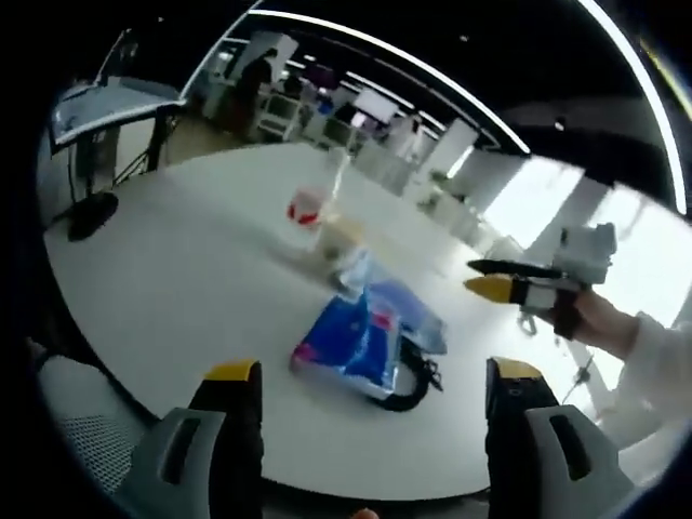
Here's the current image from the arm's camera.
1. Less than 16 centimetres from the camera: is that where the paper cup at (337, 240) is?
No
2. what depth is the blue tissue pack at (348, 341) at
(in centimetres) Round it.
24 centimetres
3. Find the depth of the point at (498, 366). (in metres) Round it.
0.09 metres
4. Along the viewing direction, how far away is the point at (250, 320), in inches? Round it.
9 inches
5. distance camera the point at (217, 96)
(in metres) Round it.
2.25 metres
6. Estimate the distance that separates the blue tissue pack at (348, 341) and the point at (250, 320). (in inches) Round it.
4 inches
